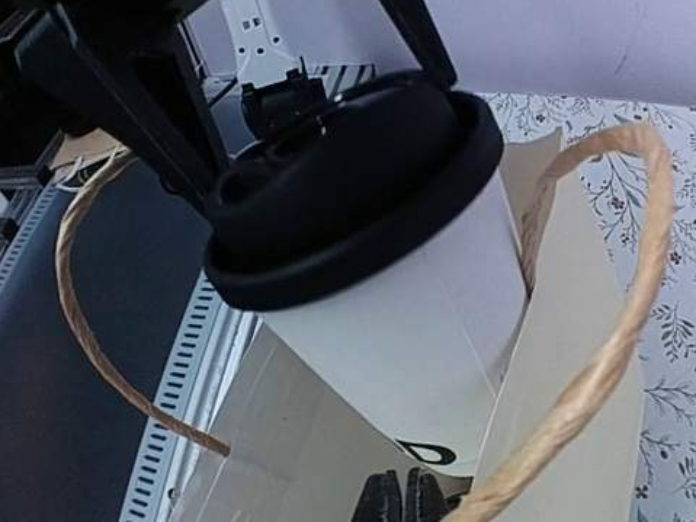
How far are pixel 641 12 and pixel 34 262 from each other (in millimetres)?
904

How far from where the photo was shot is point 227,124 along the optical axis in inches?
26.88

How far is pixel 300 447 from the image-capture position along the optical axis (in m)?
0.206

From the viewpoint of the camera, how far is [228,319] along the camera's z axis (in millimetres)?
494

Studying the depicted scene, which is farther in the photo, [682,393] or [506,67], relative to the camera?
[506,67]

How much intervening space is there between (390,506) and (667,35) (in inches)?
28.37

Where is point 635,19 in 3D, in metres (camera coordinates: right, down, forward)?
(0.384, -0.326, 0.533)

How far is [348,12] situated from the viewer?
64.5 centimetres

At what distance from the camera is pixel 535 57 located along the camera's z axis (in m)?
0.632

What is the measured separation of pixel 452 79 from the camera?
0.375 feet

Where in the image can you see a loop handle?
(642, 269)

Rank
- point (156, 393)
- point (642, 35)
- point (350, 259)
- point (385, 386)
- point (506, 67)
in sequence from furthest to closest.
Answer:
point (506, 67)
point (642, 35)
point (156, 393)
point (385, 386)
point (350, 259)

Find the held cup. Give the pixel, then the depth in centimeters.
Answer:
(410, 300), 10.6 centimeters

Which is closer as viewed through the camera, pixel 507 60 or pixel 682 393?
pixel 682 393

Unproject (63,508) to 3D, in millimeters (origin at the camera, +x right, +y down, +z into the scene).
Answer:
(-291, 248, 403)

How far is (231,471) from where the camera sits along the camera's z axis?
18.8 centimetres

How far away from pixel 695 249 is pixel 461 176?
1.558 feet

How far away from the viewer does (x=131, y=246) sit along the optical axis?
583mm

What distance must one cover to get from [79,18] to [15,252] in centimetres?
67.8
